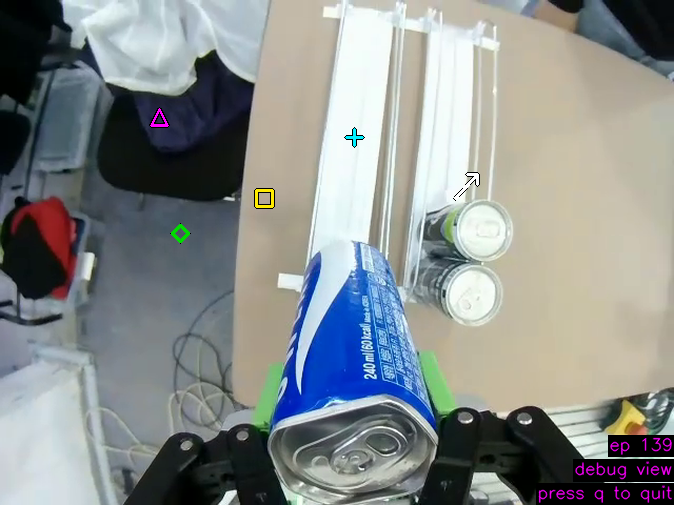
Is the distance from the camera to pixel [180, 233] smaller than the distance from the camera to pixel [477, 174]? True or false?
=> false
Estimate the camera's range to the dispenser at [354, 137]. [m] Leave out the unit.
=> 0.444
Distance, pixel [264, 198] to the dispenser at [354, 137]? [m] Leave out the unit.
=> 0.132
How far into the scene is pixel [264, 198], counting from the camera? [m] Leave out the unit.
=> 0.448
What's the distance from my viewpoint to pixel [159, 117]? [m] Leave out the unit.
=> 0.862
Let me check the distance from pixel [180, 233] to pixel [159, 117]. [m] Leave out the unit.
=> 0.555
